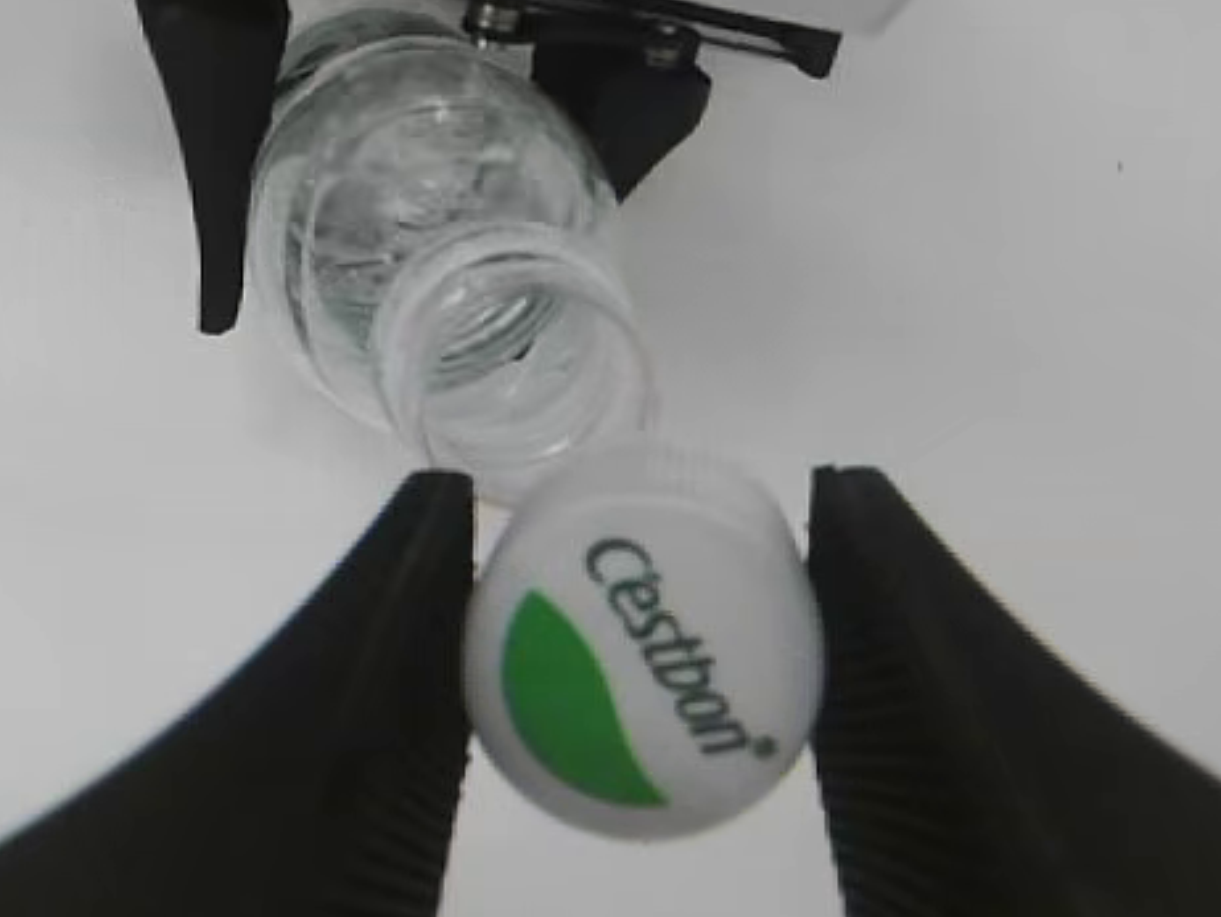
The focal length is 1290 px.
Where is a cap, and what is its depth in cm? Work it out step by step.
Position in the image: (648, 640)
Edge pixels: (599, 834), (694, 455)
Size in pixels = √((694 − 599)² + (834 − 455)²) = 391 px
Real size ≈ 3.3 cm
Distance from the camera = focal length × real size / size in pixels = 1290 × 3.3 / 391 = 10.9 cm
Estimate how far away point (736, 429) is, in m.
0.353
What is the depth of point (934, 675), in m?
0.083
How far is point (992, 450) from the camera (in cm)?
37.9
